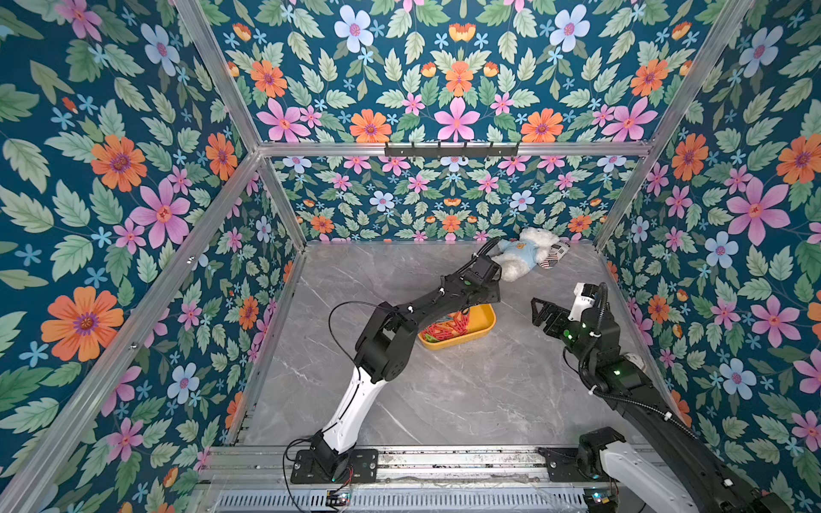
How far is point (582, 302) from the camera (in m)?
0.691
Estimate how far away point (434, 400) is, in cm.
85.9
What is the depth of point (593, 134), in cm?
93.0
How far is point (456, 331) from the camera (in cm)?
97.4
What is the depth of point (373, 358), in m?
0.585
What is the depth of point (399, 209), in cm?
114.4
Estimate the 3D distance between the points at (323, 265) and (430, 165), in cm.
53.4
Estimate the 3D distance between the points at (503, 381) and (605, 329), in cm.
40.2
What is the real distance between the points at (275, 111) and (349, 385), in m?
0.765
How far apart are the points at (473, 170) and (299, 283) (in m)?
0.721
